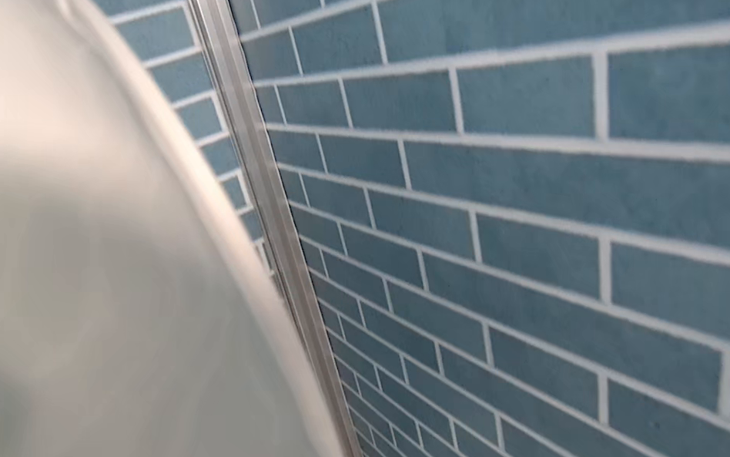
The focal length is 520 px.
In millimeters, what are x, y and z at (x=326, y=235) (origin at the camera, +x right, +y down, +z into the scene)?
(-42, 10, 561)

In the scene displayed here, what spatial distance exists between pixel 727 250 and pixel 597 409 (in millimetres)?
132

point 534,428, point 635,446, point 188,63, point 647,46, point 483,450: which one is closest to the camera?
point 647,46

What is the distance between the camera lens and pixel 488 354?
39.7cm

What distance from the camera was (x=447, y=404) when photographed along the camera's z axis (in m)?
0.476

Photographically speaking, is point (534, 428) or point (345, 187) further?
point (345, 187)

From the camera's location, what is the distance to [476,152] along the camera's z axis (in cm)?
33.4

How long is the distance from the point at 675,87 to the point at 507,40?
0.087 meters

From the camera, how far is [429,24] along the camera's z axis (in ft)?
1.084

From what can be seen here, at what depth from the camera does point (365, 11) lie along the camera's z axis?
0.374m

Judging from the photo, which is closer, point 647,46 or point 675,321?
point 647,46

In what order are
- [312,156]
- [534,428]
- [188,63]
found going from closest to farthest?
[534,428]
[312,156]
[188,63]

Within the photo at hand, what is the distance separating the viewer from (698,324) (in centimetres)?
25.4

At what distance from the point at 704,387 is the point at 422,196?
0.206m

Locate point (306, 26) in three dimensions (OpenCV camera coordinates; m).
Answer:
(-0.049, -0.149, 0.443)

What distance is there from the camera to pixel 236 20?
55.2 cm

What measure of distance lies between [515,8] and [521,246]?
0.124 m

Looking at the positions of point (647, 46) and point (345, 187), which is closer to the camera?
point (647, 46)

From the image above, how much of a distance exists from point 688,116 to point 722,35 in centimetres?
3.0

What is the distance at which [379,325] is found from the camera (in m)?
0.535

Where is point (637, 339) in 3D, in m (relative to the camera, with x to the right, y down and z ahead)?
(0.145, 0.057, 0.283)

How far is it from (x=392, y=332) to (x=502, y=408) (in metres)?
0.141

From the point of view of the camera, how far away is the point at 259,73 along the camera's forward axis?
0.553 metres
